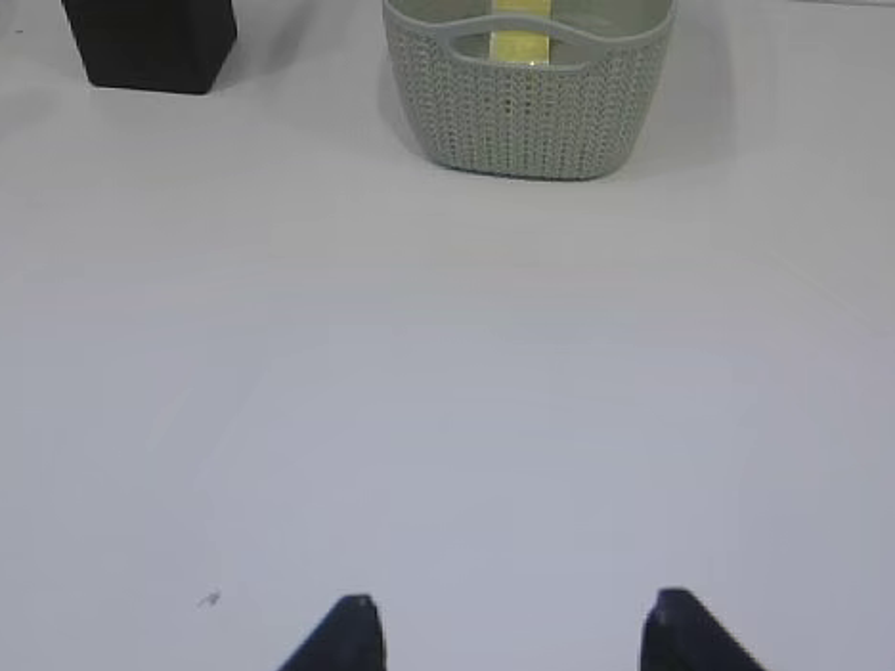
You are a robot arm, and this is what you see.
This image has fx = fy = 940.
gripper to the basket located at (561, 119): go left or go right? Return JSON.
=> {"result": "right"}
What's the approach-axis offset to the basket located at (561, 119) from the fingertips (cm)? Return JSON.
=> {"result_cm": 41.4}
